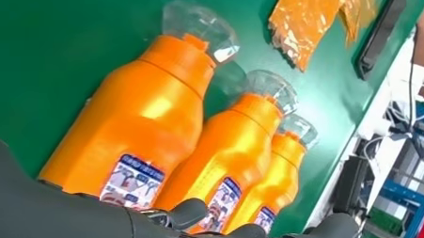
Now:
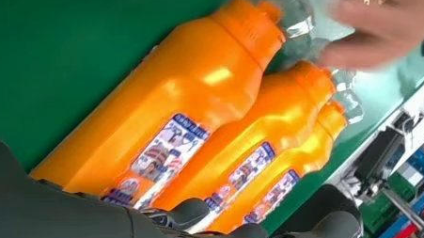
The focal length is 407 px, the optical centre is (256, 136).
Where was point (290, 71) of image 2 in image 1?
[234, 106]
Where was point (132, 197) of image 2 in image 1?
out of view
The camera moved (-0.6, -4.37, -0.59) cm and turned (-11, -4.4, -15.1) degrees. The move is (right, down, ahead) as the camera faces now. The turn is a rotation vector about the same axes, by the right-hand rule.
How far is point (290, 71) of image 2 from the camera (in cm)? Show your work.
Match in image 1: (234, 106)
Lens distortion: small
Without the rotation = (234, 106) rotated by (11, 4.4, 15.1) degrees = (284, 25)
Disparity in y = 25 - 71 = -46 px
Pixels from centre = 25 - 136 = -111 px
Depth = (focal length × move down - pixels from centre × move ahead) / disparity = (407 × (-4.37) - (-111) × (-0.59)) / (-46) = (-1778.59 - 65.49) / (-46) = -1844.08 / (-46) = 40.1 cm
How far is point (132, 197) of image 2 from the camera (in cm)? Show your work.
Match in image 1: out of view, so can't triangulate
Depth ≈ 28.5 cm
